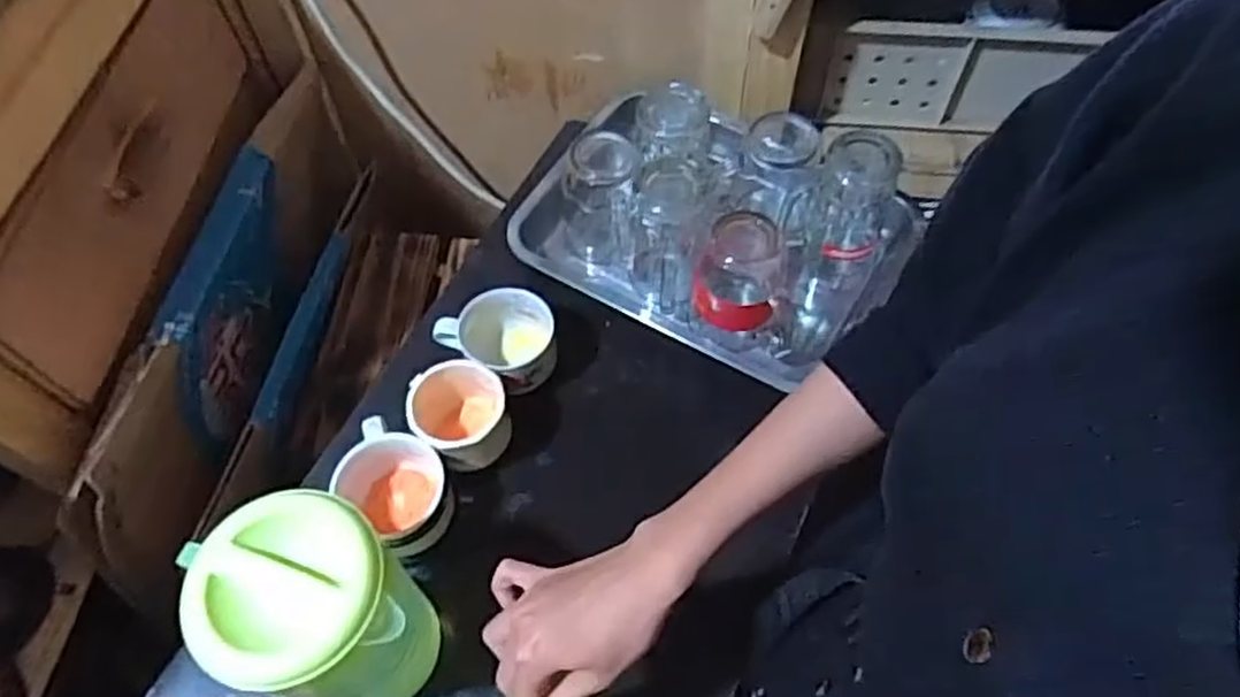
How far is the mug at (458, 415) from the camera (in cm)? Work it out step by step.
Opposite edges: (459, 359), (459, 471)
Physical size: about 9.5 cm
Size in pixels = 471 - 359 = 112 px
Focal length: about 810 px
Depth = focal length * physical size / size in pixels = 810 * 9.5 / 112 = 68.7 cm
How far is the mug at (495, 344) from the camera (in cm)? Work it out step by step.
Opposite edges: (441, 317), (540, 386)
Physical size: about 10.7 cm
Size in pixels = sqrt((540 - 441)^2 + (386 - 317)^2) = 121 px
Depth = focal length * physical size / size in pixels = 810 * 10.7 / 121 = 71.6 cm
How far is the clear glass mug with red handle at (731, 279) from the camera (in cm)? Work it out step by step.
Opposite edges: (737, 210), (736, 332)
Physical size: about 10.7 cm
Size in pixels = sqrt((737 - 736)^2 + (332 - 210)^2) = 122 px
Depth = focal length * physical size / size in pixels = 810 * 10.7 / 122 = 71.0 cm
